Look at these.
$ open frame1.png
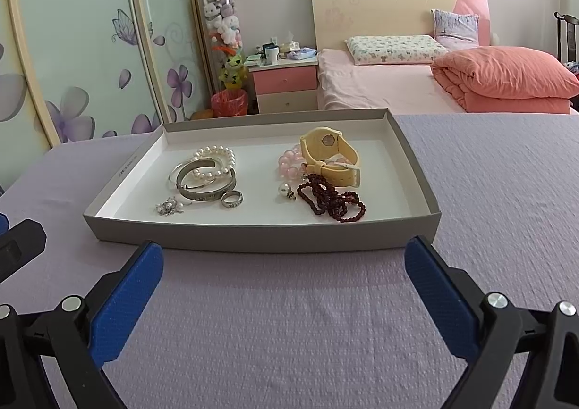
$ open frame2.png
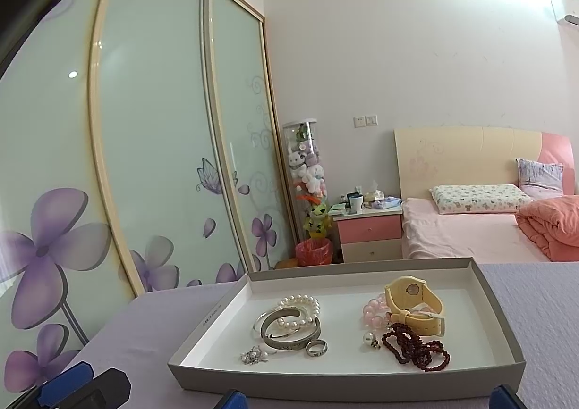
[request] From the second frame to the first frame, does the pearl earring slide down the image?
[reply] no
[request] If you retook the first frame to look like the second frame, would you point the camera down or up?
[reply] up
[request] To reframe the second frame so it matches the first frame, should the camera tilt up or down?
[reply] down
